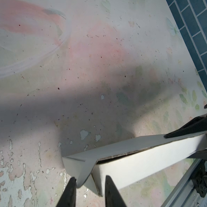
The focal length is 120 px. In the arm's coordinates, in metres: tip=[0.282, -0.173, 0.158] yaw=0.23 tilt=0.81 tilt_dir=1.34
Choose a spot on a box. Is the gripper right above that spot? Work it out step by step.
Box: at (144, 162)
Going straight down, the gripper lands at: (83, 178)
Error right in the image ≈ 0.066 m
Error up in the image ≈ 0.009 m
Image right, in the arm's axes = (cos(yaw), sin(yaw)) = (cos(0.23), sin(0.23)) = (0.974, 0.228)
Image up, in the arm's axes = (-sin(yaw), cos(yaw)) = (-0.228, 0.974)
Move = error right × image right + error up × image up = 0.066 × (0.974, 0.228) + 0.009 × (-0.228, 0.974) = (0.062, 0.024) m
Goal = tip + move = (0.282, -0.173) + (0.062, 0.024) = (0.344, -0.149) m
Distance to move = √(0.062² + 0.024²) = 0.066 m
Lined up (within 0.02 m)? 0.066 ≥ 0.02, so no
